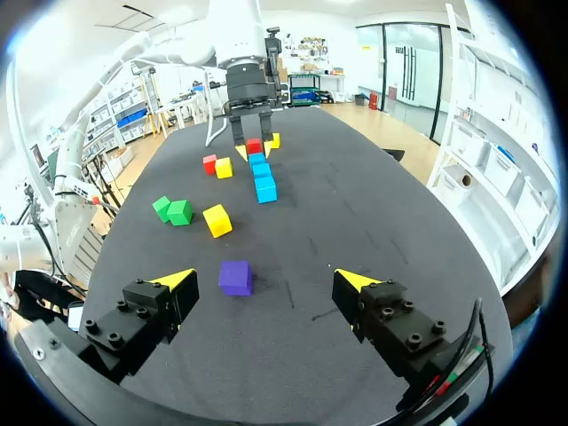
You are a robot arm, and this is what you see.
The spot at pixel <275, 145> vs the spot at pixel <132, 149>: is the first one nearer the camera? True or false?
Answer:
True.
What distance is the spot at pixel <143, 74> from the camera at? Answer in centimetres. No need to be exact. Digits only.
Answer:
264
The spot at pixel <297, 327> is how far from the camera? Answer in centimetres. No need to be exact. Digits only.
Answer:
16
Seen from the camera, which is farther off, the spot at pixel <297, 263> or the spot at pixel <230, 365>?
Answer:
spot at pixel <297, 263>
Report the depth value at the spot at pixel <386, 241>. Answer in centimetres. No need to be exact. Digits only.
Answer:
22
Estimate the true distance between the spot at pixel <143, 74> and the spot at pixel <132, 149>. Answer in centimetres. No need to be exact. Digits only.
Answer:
177
